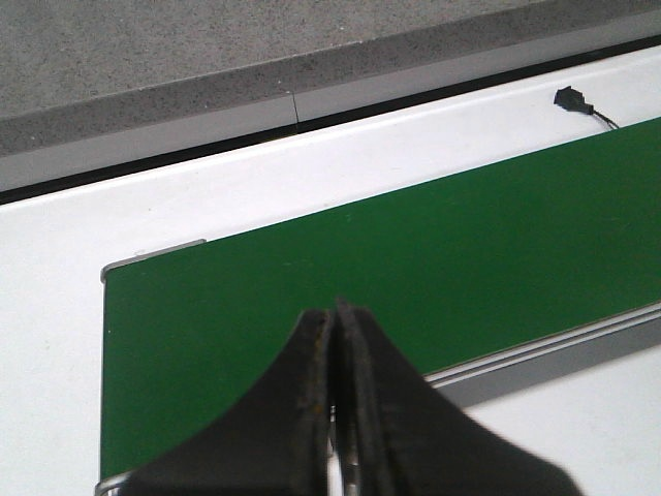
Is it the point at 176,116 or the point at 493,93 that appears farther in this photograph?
the point at 493,93

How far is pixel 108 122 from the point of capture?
0.502 m

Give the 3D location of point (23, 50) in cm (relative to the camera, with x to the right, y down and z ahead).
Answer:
(-33.5, -19.0, 55.5)

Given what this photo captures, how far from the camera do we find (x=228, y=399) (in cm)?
30.5

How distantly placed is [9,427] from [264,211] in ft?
0.870

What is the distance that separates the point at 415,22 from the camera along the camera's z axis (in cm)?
51.4

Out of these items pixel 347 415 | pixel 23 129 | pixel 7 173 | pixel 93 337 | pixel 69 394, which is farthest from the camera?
pixel 7 173

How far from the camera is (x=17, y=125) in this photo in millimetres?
479

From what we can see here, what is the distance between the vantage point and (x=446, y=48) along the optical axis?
1.745ft

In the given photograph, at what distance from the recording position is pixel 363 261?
1.178 feet

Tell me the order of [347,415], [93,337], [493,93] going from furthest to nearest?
[493,93], [93,337], [347,415]

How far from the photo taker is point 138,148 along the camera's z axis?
0.540 m

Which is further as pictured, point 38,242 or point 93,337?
point 38,242

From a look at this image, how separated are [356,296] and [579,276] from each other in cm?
14.6

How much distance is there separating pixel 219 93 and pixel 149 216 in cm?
14.1

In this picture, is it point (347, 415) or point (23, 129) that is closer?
point (347, 415)

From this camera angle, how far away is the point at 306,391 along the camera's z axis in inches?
3.08

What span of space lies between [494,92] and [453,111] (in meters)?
0.056

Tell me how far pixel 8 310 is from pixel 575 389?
18.10 inches

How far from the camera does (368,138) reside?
551mm

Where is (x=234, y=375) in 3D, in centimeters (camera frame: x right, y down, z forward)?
(-6.0, 9.3, 31.4)

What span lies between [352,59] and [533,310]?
313 mm

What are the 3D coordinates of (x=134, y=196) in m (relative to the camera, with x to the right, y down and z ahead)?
(-0.203, -0.029, 0.526)
